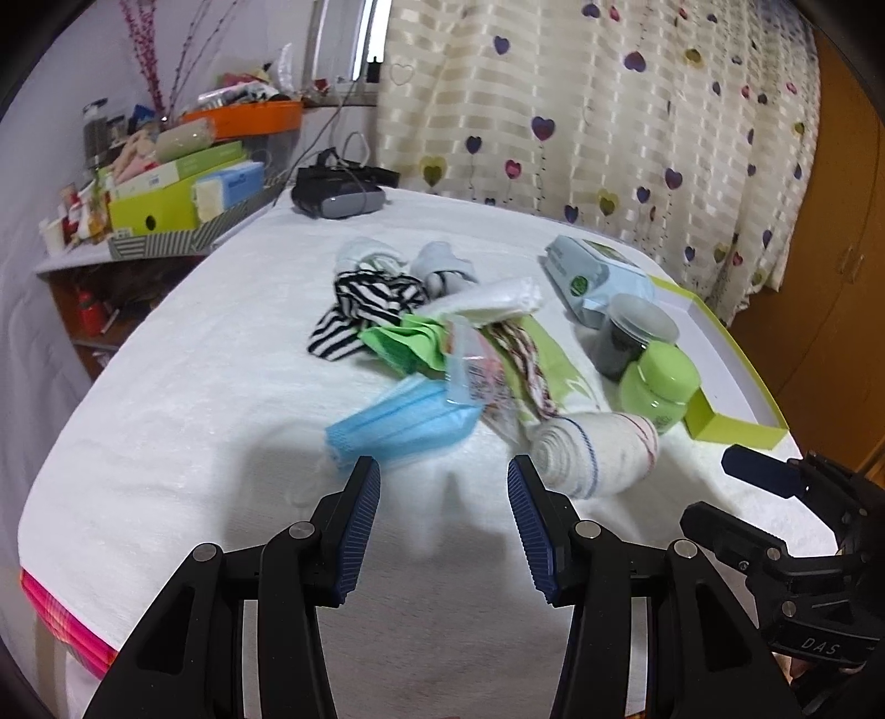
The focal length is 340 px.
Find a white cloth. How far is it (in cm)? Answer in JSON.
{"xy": [487, 303], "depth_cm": 21.7}
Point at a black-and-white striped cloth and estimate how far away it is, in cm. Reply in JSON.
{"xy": [370, 298], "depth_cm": 22.0}
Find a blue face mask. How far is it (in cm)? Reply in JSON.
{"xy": [413, 420], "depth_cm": 17.1}
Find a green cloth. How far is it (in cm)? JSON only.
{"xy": [413, 343], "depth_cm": 18.5}
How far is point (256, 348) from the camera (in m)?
0.23
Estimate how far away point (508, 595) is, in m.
0.14
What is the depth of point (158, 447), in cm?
15.7
